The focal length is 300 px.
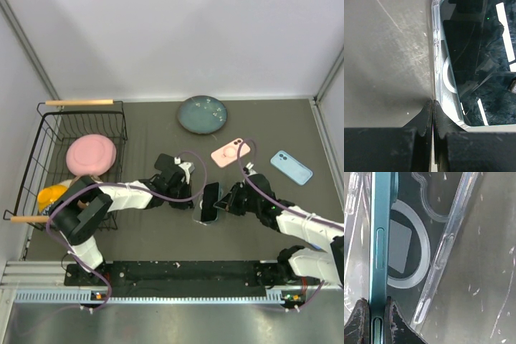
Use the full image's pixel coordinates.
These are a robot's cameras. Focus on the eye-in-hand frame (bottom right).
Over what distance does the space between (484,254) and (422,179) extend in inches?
2.02

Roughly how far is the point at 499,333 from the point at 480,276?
0.031 metres

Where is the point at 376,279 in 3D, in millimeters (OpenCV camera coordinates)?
(-22, 9, 124)

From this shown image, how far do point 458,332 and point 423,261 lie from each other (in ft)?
0.146

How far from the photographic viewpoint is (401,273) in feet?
0.612

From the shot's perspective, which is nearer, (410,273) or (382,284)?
(382,284)

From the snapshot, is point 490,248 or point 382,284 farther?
point 490,248

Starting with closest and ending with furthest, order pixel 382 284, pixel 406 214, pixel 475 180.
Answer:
pixel 382 284, pixel 475 180, pixel 406 214

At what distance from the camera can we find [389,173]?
110mm

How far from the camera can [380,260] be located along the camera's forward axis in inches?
4.78

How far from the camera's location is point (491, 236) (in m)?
0.148

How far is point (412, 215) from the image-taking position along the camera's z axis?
17.1 centimetres

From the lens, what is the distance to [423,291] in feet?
0.593

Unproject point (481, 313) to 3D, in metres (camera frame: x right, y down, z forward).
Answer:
(0.026, 0.029, 0.162)

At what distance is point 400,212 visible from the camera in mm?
175

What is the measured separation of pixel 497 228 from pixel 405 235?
56 millimetres

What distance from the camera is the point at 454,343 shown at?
17.7cm
